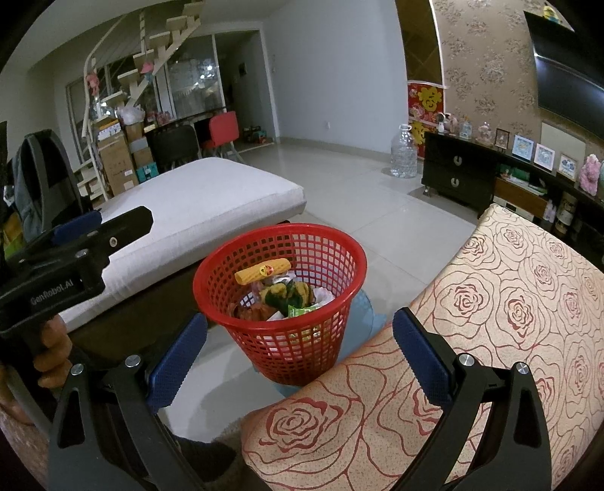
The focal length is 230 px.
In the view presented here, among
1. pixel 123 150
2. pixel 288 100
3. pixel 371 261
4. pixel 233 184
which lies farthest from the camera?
pixel 288 100

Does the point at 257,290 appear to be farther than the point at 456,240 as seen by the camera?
No

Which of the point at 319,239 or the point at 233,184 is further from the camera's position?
the point at 233,184

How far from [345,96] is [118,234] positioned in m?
2.63

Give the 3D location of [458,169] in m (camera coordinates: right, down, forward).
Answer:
(0.943, -0.473, 1.091)

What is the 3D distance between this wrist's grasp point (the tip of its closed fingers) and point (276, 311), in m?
0.19

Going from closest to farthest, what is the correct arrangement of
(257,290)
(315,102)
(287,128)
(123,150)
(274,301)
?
(274,301)
(257,290)
(123,150)
(315,102)
(287,128)

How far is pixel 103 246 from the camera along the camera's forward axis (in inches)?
3.64

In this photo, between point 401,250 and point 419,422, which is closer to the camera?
point 419,422

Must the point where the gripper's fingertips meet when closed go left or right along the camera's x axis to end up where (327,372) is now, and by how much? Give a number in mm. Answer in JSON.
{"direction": "right", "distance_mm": 28}

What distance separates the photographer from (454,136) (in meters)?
1.05

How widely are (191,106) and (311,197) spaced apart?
2.64m

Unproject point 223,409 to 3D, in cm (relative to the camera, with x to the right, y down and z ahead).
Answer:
(-21.6, 45.6, 51.7)

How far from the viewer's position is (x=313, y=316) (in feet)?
0.65

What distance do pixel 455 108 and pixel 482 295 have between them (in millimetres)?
1712

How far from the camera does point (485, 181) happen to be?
981 millimetres

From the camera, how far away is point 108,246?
0.10m

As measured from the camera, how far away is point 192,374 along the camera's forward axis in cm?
61.3

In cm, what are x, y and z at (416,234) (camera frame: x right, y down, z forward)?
(58.8, -7.0, 107.4)

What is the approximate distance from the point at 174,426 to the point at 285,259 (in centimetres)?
62.5

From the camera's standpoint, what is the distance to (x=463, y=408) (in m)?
0.04

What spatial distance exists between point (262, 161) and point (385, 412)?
276.2 cm

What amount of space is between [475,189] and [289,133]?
9.574ft

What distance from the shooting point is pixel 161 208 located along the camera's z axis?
57.9cm

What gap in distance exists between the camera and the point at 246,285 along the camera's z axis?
366 millimetres

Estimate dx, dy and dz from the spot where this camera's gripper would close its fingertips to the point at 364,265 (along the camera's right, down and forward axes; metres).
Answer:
(0.069, -0.018, 0.121)

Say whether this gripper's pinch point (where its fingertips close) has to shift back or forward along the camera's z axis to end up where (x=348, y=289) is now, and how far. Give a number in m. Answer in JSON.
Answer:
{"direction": "forward", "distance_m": 0.091}
